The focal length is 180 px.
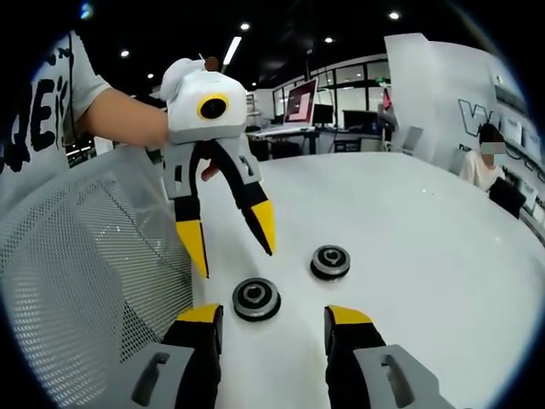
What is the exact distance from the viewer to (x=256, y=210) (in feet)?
0.525

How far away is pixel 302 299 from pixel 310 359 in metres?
0.061

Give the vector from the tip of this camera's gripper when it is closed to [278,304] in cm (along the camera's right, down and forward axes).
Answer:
(-0.1, 1.5, 1.8)

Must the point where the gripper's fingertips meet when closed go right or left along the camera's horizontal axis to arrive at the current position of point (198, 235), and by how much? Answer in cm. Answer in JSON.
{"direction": "left", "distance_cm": 6.6}

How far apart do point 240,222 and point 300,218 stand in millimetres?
95

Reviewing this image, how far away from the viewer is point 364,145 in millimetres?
2032

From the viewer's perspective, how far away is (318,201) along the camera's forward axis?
336 mm

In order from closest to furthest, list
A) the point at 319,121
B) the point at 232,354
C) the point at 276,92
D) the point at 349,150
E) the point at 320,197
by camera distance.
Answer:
the point at 232,354 < the point at 320,197 < the point at 349,150 < the point at 319,121 < the point at 276,92

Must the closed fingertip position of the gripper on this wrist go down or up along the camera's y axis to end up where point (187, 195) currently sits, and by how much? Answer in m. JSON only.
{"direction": "up", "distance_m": 0.079}

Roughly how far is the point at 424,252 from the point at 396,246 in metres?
0.050

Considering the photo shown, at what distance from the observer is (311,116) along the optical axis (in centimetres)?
66.5

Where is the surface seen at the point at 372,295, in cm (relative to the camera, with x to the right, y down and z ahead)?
(10.0, 8.0, 15.2)

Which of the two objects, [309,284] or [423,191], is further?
[423,191]

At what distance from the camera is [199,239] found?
0.452 feet

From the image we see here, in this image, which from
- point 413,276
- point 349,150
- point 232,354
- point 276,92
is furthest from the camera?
point 276,92

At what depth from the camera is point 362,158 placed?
667mm

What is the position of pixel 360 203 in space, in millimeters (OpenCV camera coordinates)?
(169, -26, 324)

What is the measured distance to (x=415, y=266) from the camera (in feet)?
0.563

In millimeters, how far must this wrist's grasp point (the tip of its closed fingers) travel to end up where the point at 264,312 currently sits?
22

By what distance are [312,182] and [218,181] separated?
0.257m

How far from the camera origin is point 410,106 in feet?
4.689

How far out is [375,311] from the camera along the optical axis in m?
0.135

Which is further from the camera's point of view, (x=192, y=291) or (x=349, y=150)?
(x=349, y=150)

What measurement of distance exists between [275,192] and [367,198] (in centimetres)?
19.8

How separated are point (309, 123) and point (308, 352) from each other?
0.767 meters

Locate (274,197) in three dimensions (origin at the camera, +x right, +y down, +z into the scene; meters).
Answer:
(0.001, -0.039, 0.362)

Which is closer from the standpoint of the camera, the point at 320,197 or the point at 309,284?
the point at 309,284
